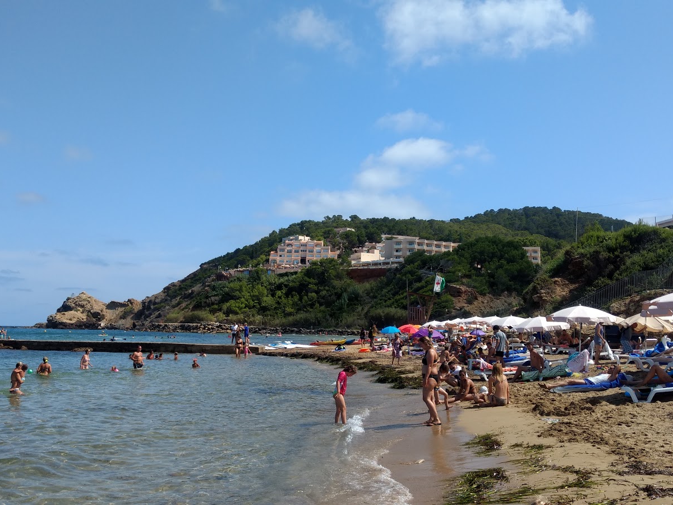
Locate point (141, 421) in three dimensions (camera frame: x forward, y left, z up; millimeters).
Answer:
(11440, 3817, -3293)

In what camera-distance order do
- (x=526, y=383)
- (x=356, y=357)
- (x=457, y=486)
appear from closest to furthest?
(x=457, y=486) → (x=526, y=383) → (x=356, y=357)

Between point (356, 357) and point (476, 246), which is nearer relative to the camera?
point (356, 357)

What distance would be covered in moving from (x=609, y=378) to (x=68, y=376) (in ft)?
60.0

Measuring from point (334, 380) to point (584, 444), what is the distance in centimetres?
1359

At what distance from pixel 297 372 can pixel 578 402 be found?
47.9 ft

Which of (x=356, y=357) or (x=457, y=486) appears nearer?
(x=457, y=486)

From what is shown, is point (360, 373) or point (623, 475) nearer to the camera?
point (623, 475)

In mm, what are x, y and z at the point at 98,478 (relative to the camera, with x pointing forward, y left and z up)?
(7197, 2927, -2783)

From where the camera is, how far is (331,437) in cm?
949

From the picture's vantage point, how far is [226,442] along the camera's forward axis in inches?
366

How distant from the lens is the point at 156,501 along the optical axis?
621cm

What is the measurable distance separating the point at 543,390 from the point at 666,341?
129 inches

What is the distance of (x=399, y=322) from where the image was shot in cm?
7272

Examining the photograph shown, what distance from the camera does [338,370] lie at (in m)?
23.7

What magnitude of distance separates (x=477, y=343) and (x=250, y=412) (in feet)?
34.4

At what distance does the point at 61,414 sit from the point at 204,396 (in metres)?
3.92

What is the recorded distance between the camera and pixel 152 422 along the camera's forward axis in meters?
11.2

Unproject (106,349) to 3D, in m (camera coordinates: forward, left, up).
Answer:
(38.58, 15.17, -6.42)

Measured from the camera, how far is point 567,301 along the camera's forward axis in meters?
38.1

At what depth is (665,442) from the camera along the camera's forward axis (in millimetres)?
6149

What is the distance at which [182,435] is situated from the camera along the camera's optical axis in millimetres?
9962

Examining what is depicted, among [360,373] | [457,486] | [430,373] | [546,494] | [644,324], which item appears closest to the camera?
[546,494]
